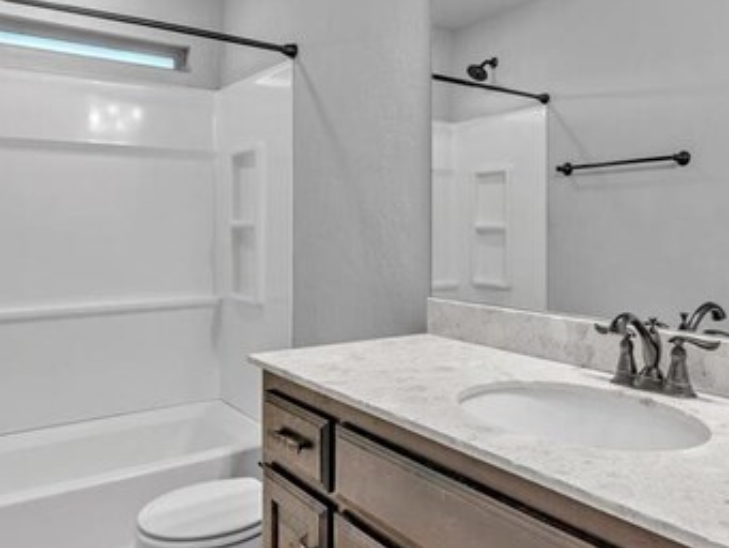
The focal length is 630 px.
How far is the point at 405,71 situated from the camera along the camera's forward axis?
1905mm

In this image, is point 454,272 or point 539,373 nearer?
point 539,373

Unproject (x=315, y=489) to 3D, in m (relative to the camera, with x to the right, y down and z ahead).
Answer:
(-0.10, 0.44, 1.31)

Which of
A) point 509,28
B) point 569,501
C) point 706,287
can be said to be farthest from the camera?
point 509,28

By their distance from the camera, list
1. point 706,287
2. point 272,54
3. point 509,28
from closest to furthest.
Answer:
point 706,287 → point 509,28 → point 272,54

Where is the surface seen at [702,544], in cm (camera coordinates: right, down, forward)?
(34, 27, 63)

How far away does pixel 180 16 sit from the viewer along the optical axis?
3.10 m

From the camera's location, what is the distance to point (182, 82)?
3.17 meters

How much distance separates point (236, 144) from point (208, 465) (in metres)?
1.44

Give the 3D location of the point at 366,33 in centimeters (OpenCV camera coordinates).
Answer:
(1, -81, 206)

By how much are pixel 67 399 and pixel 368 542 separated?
222 cm

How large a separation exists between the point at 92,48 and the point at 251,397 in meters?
1.81

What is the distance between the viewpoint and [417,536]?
1028 mm

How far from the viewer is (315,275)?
238 centimetres

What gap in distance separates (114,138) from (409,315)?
5.92 feet

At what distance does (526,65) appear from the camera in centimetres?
158

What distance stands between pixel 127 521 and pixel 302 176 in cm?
141

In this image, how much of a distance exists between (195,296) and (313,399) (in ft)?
6.64

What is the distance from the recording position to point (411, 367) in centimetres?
142

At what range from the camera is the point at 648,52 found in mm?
1317

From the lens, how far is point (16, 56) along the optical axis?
2.79 meters

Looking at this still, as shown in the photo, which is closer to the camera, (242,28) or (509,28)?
(509,28)
